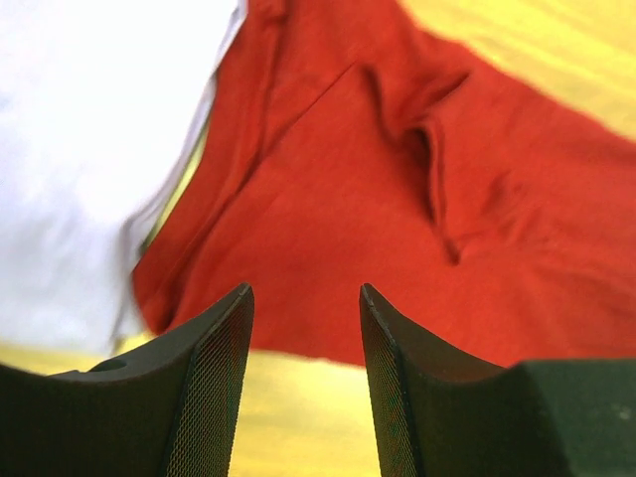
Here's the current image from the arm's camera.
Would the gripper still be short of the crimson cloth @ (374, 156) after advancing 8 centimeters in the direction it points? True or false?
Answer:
true
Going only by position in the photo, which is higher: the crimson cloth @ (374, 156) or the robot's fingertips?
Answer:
the crimson cloth @ (374, 156)
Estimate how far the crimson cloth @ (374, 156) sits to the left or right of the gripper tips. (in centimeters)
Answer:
4.2 right
